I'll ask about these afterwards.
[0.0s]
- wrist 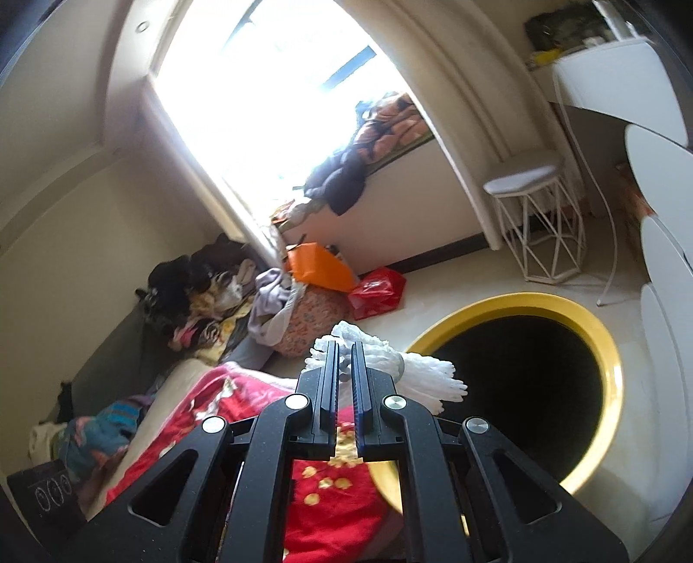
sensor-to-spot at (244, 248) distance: 2.0 metres.
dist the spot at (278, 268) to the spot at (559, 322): 1.7 metres.
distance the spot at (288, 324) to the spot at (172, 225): 1.9 metres.
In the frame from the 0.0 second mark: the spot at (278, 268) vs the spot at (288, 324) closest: The spot at (288, 324).
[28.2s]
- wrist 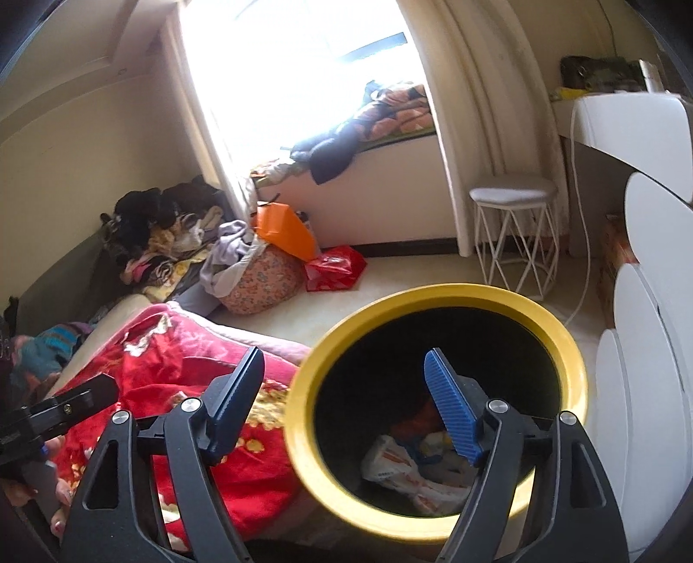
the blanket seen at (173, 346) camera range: 0.4 metres.
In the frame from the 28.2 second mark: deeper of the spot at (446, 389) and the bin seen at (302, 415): The bin seen at (302, 415).
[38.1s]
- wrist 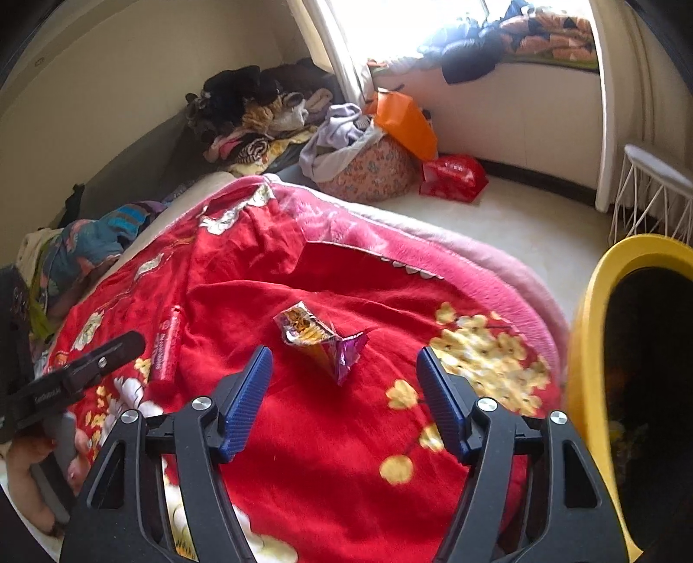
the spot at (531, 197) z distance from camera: 1.0 metres.
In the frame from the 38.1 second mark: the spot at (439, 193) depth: 1.3 metres.
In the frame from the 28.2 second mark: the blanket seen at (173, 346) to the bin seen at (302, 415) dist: 0.3 metres.
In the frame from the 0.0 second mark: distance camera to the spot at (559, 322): 0.2 metres.
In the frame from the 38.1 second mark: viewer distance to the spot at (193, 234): 0.5 metres.
